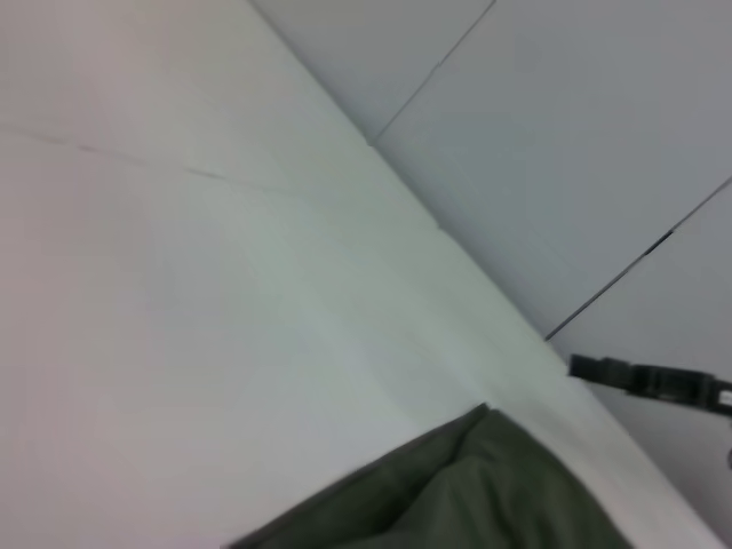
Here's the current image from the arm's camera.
In this photo, of the spot at (22, 301) and the spot at (542, 70), the one closer to the camera is the spot at (22, 301).
From the viewpoint of this photo, the spot at (376, 318) is 57.8 cm away.
Relative to the camera, the spot at (175, 262) sits at a depth of 42.8 cm.
The estimated depth of the spot at (375, 97) from the camera is 106.2 cm.
Depth comparison of the spot at (387, 121) and the spot at (631, 295): the farther is the spot at (387, 121).
